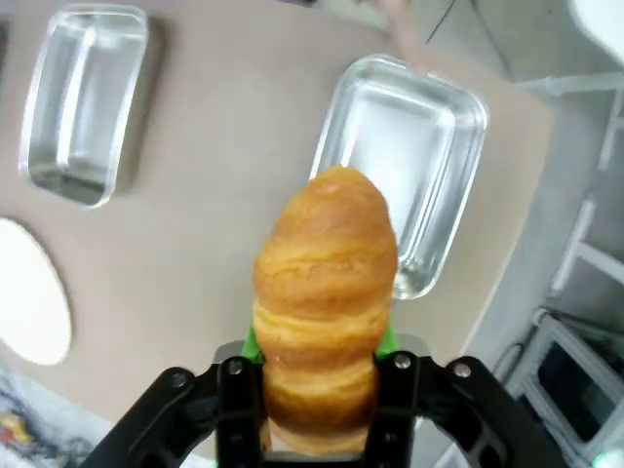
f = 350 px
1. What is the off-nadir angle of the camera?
about 16°
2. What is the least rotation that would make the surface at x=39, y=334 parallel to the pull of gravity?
about 84°
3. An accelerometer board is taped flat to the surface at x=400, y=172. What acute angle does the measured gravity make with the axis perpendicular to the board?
about 0°
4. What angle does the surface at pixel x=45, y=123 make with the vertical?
about 6°
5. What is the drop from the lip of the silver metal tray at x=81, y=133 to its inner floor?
about 5.6 cm
